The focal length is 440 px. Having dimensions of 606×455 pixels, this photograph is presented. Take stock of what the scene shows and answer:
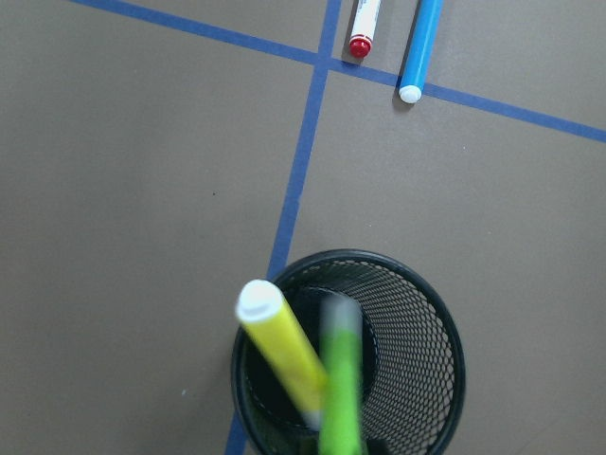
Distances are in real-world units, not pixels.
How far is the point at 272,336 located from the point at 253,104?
17.9cm

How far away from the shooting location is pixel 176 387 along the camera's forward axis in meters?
0.243

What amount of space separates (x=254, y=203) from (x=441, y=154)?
5.29 inches

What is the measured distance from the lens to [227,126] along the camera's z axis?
285 millimetres

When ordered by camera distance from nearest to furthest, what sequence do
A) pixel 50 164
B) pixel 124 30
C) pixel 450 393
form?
pixel 450 393 < pixel 50 164 < pixel 124 30

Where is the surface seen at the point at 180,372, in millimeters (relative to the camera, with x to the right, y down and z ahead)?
(-69, 82, 246)

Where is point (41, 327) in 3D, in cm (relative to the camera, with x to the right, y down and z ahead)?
(-14.5, 5.6, 24.1)

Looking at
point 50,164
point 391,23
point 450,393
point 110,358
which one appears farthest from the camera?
point 391,23

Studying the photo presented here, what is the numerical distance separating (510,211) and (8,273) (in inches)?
12.41

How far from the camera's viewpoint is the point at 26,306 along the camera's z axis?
24.2cm

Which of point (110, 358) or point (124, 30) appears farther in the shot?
point (124, 30)

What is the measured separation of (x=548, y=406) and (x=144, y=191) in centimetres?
28.3

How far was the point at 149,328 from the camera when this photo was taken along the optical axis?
0.816 feet

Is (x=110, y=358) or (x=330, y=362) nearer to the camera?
(x=330, y=362)

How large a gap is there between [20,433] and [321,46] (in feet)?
0.974

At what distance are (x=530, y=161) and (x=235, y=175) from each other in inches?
8.21

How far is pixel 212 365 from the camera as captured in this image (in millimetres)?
249

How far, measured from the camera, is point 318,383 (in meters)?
0.182

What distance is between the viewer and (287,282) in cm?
18.8

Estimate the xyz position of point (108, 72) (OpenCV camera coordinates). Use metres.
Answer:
(-0.126, -0.099, 0.282)

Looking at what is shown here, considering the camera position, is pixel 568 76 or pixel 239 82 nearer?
pixel 239 82

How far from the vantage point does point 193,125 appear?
28.1 centimetres

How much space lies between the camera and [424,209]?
29.1cm
